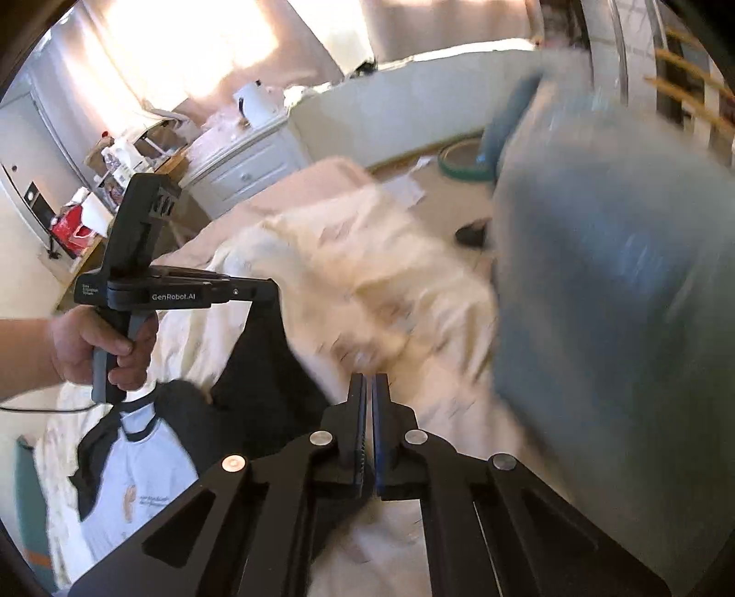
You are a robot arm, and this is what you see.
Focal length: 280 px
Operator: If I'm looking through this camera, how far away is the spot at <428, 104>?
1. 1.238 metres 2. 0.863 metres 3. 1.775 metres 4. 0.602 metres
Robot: 1
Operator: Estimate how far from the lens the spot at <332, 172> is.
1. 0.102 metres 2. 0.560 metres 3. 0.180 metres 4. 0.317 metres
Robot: 2
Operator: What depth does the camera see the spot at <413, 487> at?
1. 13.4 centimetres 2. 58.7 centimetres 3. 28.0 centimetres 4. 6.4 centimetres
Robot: 4
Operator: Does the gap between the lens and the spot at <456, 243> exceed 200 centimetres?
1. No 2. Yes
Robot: 1
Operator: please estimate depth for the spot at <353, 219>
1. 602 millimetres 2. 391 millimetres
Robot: 2
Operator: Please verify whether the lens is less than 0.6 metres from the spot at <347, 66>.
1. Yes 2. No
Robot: 2
